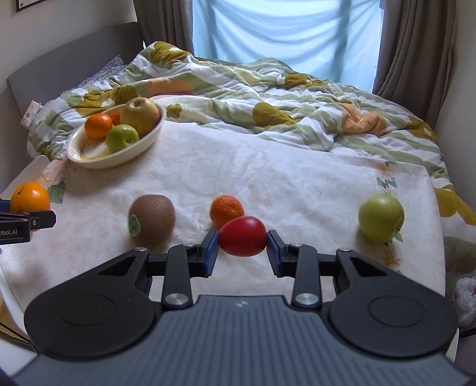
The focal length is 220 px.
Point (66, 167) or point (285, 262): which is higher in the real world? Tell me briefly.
It's point (285, 262).

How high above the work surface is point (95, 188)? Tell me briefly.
Its height is 0.0 cm.

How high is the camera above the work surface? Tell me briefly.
The camera is at 19.9 cm.

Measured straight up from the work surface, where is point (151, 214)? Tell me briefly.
Its height is 3.7 cm.

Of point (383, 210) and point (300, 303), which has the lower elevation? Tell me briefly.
Point (383, 210) is lower.

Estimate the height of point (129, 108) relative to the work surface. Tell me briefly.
It's 6.2 cm up.

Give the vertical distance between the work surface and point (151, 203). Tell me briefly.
It's 3.8 cm up.

